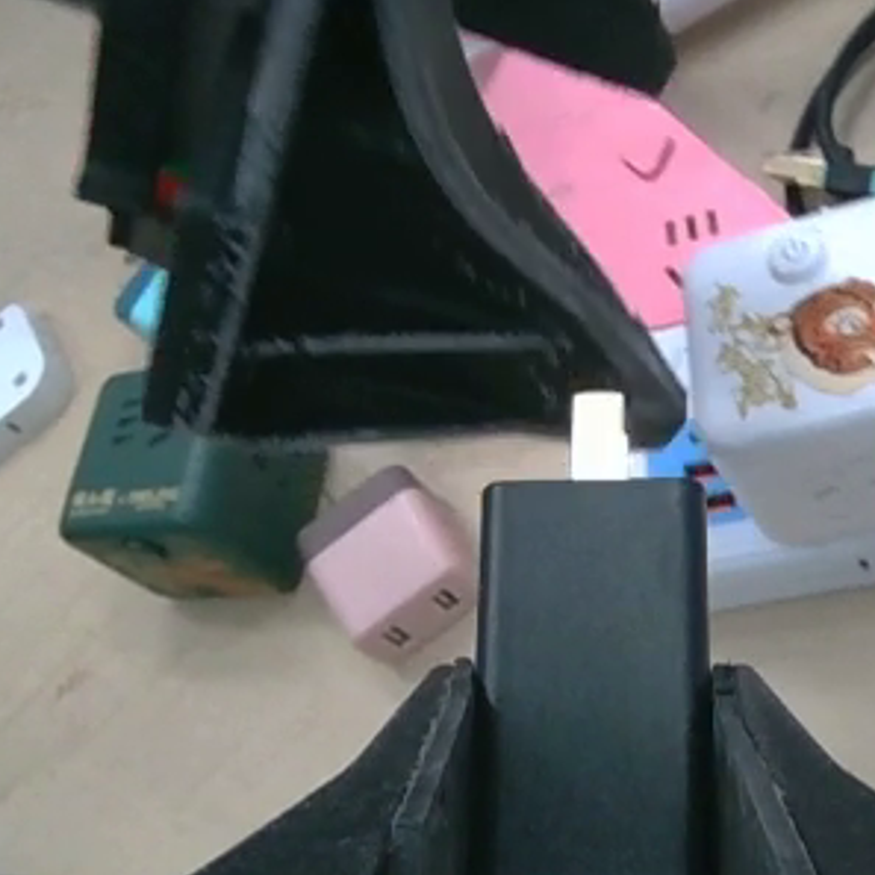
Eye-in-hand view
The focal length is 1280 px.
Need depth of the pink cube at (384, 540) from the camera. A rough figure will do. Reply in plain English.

Approximately 372 millimeters.

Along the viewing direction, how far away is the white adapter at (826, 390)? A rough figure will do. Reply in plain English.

Its depth is about 267 millimeters.

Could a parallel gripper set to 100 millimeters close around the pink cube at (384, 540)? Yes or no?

yes

